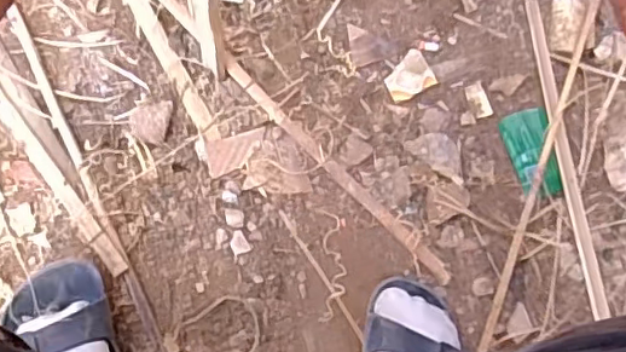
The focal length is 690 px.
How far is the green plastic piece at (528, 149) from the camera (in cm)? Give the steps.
Endpoints: (528, 108), (551, 198)
Real size ≈ 10.3 cm
Size in the image = √((551 - 528)² + (198 - 108)²) = 93 px
Distance = focal length · real size / size in the image = 690 · 10.3 / 93 = 76.4 cm
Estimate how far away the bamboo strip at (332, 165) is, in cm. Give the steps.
Endpoints: (227, 64), (448, 279)
Real size ≈ 33.2 cm
Size in the image = √((448 - 227)² + (279 - 64)²) = 308 px
Distance = focal length · real size / size in the image = 690 · 33.2 / 308 = 74.4 cm
